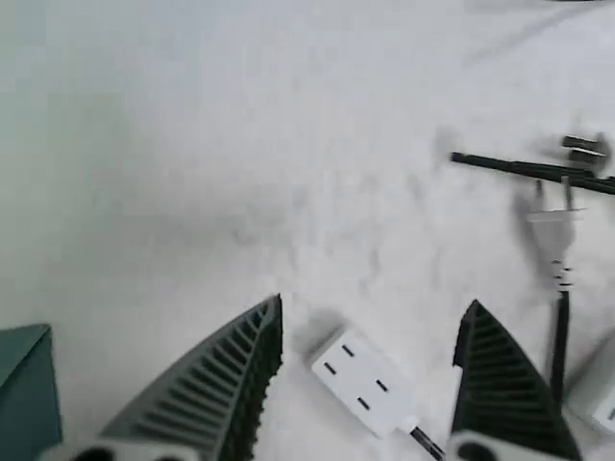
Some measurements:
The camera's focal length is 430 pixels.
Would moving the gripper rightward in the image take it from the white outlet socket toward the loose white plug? Yes
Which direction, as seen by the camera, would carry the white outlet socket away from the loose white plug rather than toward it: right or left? Left
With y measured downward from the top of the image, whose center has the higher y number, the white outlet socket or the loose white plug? The white outlet socket
